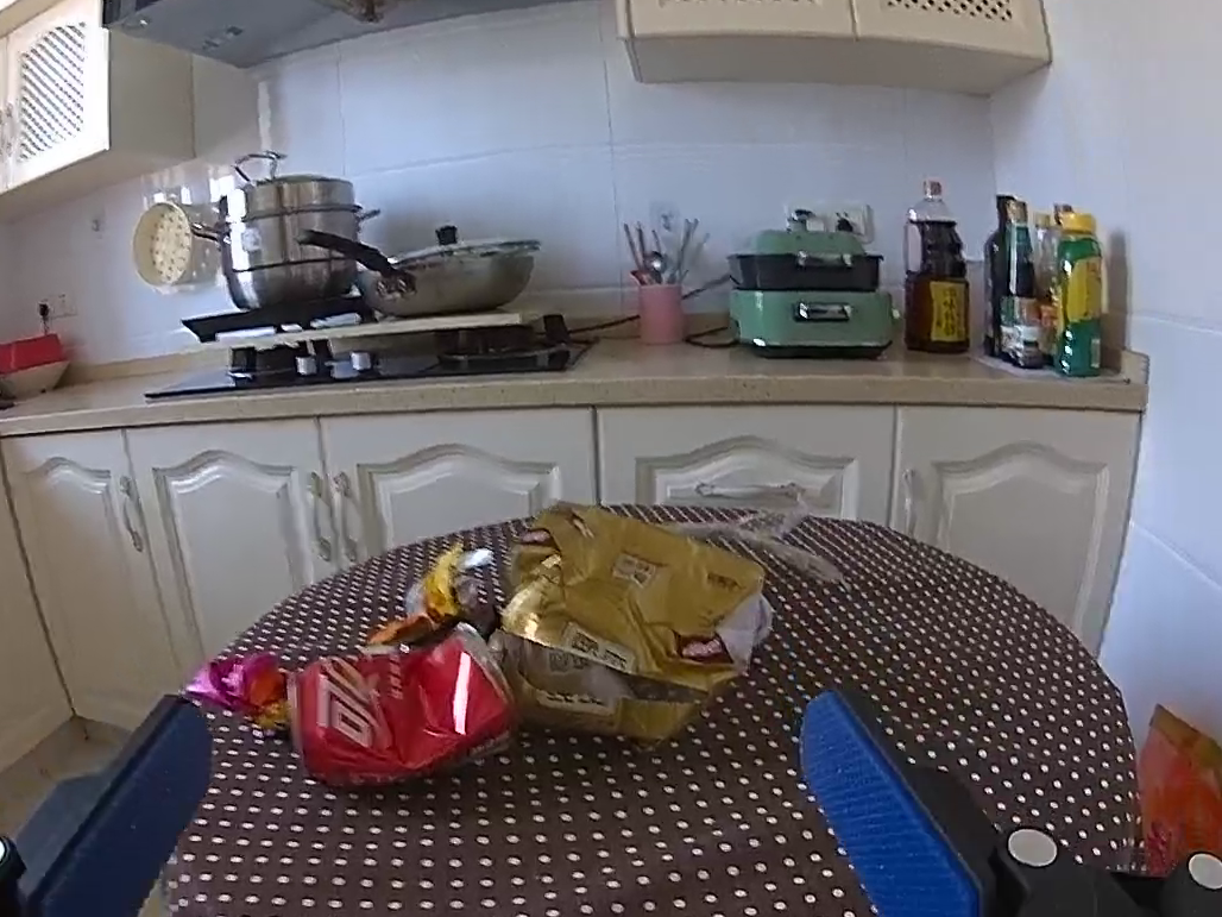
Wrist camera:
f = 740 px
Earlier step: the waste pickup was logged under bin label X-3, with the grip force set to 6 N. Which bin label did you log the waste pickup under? Bin label X-3
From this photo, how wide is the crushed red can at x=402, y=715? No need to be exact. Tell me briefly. Maybe 0.10m.
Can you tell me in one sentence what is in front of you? A round table with a dotted cover holds crumpled wrappers and a crushed can, with a kitchen counter, pots and bottles behind it.
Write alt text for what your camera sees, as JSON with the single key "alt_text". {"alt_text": "Empty-looking packaging on a round table in a kitchen, with two blue gripper jaws in the foreground and a counter with cookware behind"}
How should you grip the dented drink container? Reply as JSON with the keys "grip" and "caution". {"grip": "Close the jaws gently across the body of the can and lift it slowly", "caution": "Crumpled metal may have sharp edges, and leftover liquid could drip out"}
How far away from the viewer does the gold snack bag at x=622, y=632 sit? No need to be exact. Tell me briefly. Close to 0.34m.
